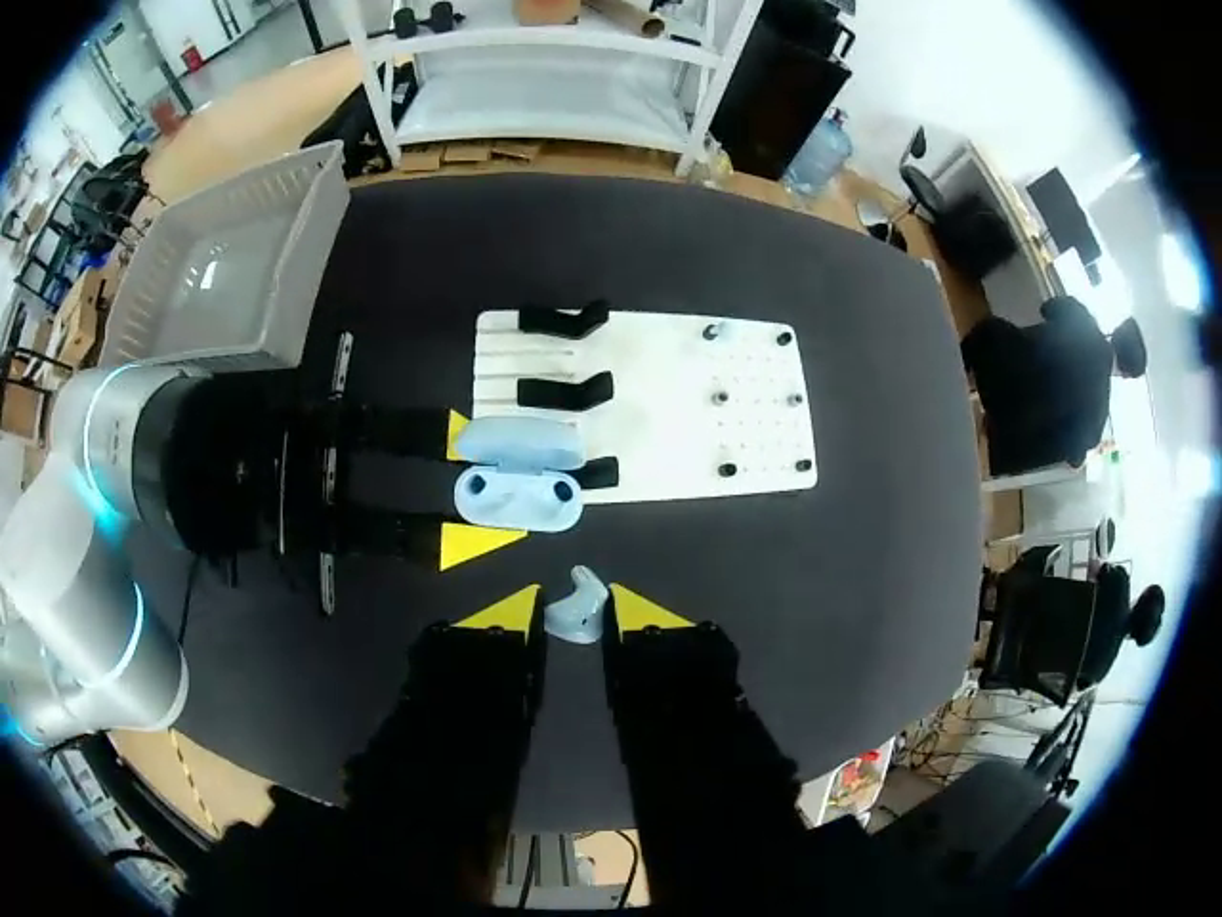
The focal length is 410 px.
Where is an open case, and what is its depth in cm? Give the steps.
Location: (518, 499)
Edges: (519, 417), (519, 528)
Span in pixels = 528 − 417 = 111 px
Real span ≈ 4.2 cm
Distance = focal length × real span ÷ span in pixels = 410 × 4.2 ÷ 111 = 15.5 cm
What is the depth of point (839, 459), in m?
0.341
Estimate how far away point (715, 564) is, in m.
0.310
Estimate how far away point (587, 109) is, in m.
1.139
